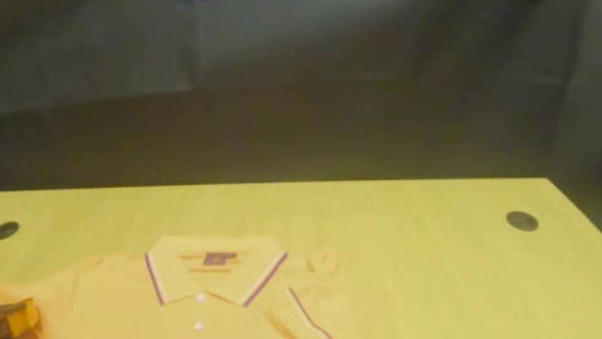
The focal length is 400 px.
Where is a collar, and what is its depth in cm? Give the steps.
Location: (254, 255)
Endpoints: (149, 271), (275, 271)
Apparent size = 275 - 149 = 126 px
Real size ≈ 15.7 cm
Depth = focal length × real size / apparent size = 400 × 15.7 / 126 = 49.8 cm
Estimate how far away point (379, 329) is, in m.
0.397
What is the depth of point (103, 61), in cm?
57.6
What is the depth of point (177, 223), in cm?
57.8
